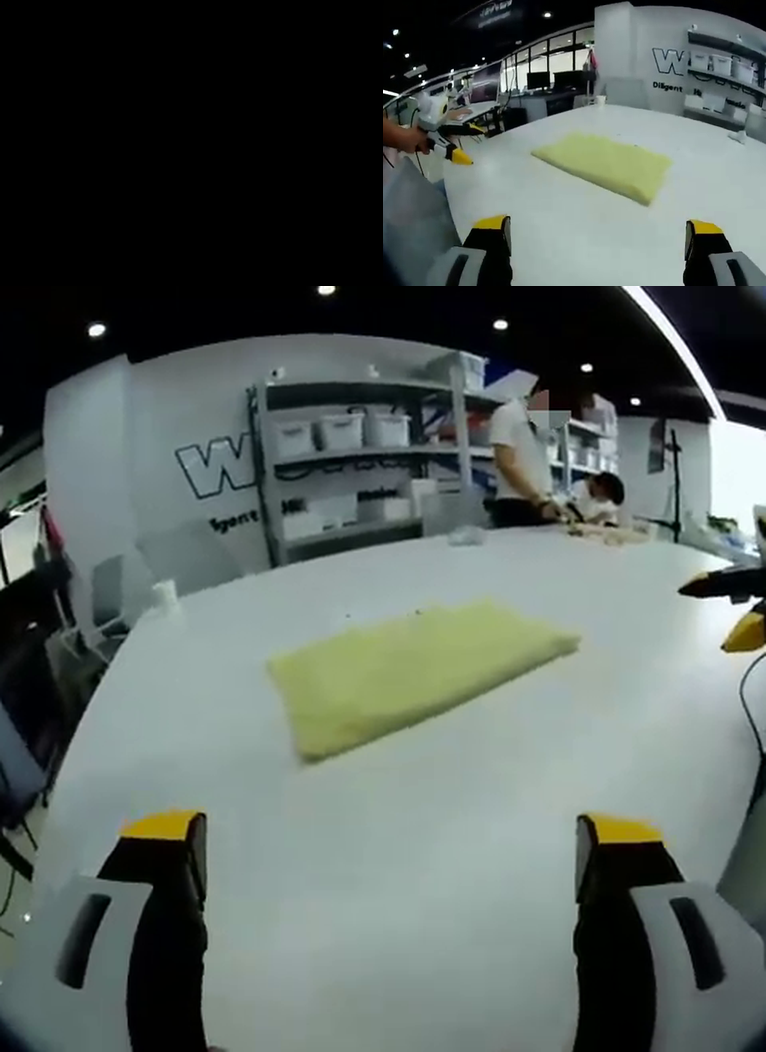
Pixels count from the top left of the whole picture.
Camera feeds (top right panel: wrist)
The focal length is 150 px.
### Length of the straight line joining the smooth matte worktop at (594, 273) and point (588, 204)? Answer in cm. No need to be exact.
Best guess: 13 centimetres.

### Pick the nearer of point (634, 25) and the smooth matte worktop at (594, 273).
It looks like the smooth matte worktop at (594, 273) is nearer.

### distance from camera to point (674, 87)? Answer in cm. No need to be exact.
Looks like 204 centimetres.

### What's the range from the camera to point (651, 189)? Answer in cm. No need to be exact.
It's 27 centimetres away.

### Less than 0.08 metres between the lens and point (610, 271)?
no

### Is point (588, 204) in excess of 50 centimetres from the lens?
no

